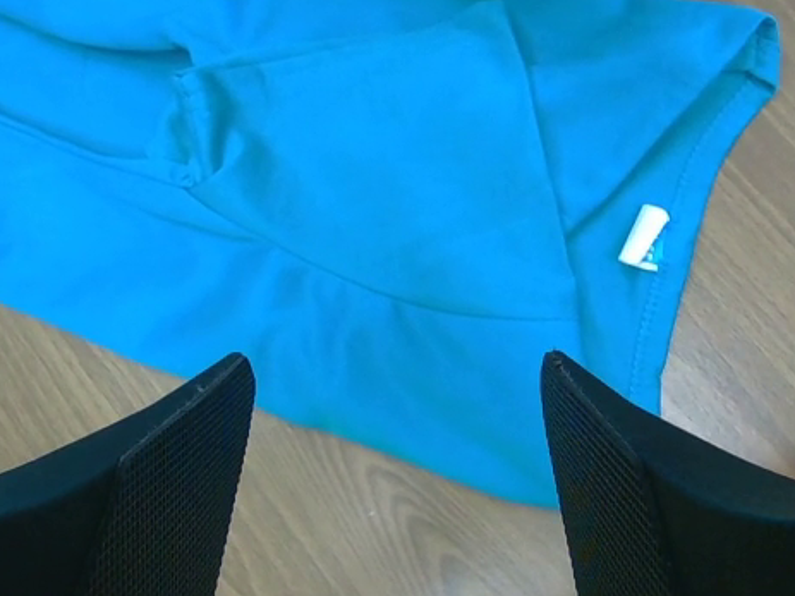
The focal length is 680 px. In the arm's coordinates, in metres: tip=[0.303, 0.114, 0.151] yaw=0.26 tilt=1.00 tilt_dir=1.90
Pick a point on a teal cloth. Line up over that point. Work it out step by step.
Teal cloth: at (196, 112)
Where the gripper would land: (443, 365)
Gap right in the image ≈ -0.102 m
Gap up in the image ≈ 0.109 m
Image right, in the arm's axes = (cos(yaw), sin(yaw)) = (cos(0.26), sin(0.26)) = (0.966, 0.257)
Image up, in the arm's axes = (-sin(yaw), cos(yaw)) = (-0.257, 0.966)
Move = gap right × image right + gap up × image up = -0.102 × (0.966, 0.257) + 0.109 × (-0.257, 0.966) = (-0.127, 0.079) m
Goal = tip + move = (0.303, 0.114) + (-0.127, 0.079) = (0.176, 0.193) m
Length of the move = √((-0.127)² + 0.079²) = 0.150 m
Lined up to begin with (within 0.02 m)? 0.150 ≥ 0.02, so no
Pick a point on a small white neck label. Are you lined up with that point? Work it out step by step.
Small white neck label: at (643, 251)
Where the gripper would land: (443, 365)
Gap right in the image ≈ 0.080 m
Gap up in the image ≈ 0.044 m
Image right, in the arm's axes = (cos(yaw), sin(yaw)) = (cos(0.26), sin(0.26)) = (0.966, 0.257)
Image up, in the arm's axes = (-sin(yaw), cos(yaw)) = (-0.257, 0.966)
Move = gap right × image right + gap up × image up = 0.080 × (0.966, 0.257) + 0.044 × (-0.257, 0.966) = (0.066, 0.063) m
Goal = tip + move = (0.303, 0.114) + (0.066, 0.063) = (0.369, 0.177) m
Length of the move = √(0.066² + 0.063²) = 0.091 m
Lined up (within 0.02 m)? 0.091 ≥ 0.02, so no
